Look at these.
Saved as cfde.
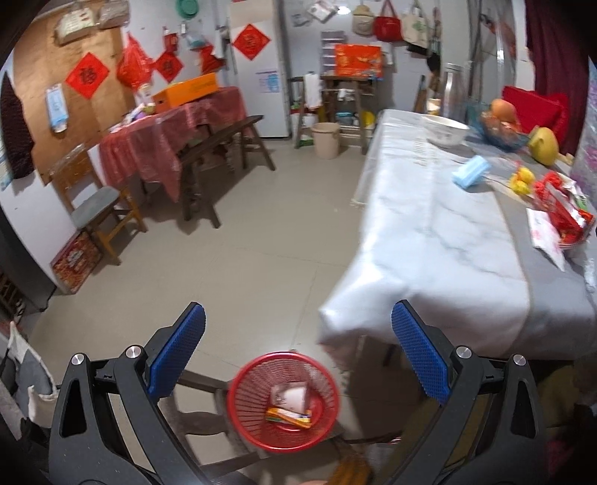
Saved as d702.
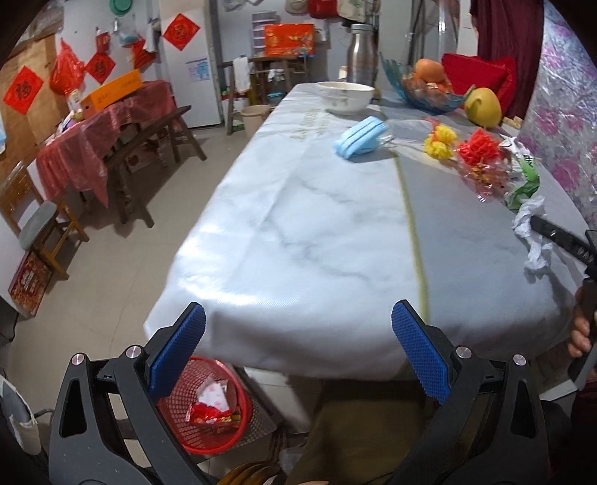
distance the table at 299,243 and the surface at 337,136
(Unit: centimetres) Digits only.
21.1

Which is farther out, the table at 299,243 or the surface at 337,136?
surface at 337,136

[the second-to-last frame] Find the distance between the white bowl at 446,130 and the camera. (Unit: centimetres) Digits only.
35.4

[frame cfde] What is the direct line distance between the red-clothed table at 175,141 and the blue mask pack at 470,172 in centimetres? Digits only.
129.7

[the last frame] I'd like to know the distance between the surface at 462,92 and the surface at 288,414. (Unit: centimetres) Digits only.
150.6

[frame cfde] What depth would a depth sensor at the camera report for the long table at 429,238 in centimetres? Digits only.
21.5

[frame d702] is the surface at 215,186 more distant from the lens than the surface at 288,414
Yes

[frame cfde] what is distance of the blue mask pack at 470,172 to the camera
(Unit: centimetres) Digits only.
26.9

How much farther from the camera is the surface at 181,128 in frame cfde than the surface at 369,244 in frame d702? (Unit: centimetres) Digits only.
88.0

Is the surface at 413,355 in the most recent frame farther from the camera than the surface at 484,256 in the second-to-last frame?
No

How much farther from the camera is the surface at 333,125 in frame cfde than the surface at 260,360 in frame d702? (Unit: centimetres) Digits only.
170.6

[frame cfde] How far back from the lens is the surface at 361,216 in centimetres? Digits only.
134.6

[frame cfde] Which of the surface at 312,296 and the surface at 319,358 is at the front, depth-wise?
surface at 319,358

